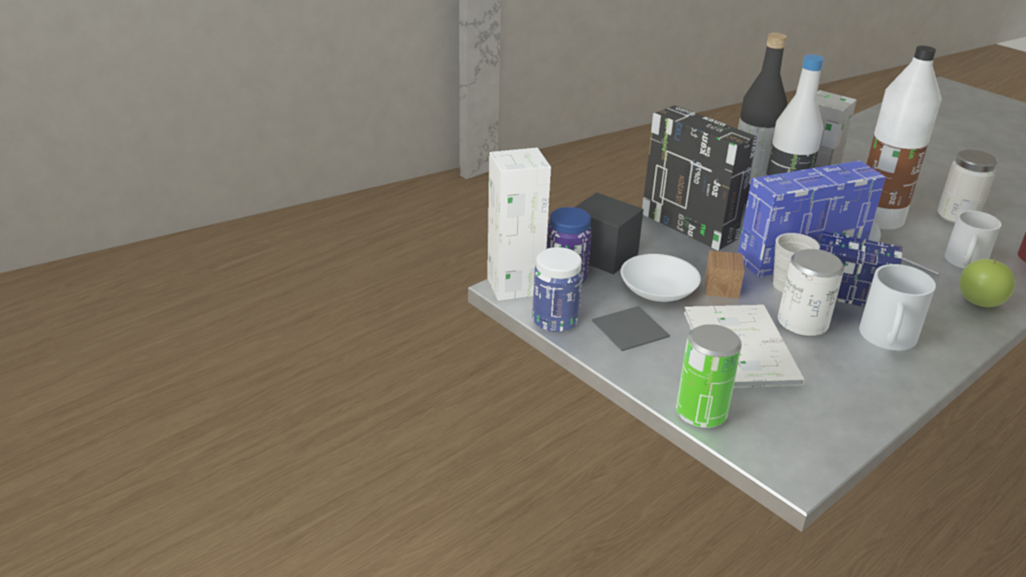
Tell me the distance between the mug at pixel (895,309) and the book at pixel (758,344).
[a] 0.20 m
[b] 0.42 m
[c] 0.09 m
a
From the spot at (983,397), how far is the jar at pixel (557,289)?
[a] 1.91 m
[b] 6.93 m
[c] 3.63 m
a
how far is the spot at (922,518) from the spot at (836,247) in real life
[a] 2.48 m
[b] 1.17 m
b
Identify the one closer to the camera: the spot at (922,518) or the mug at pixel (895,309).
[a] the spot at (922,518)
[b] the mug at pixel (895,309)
b
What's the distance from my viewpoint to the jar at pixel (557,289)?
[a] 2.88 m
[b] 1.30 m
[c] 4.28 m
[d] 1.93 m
b
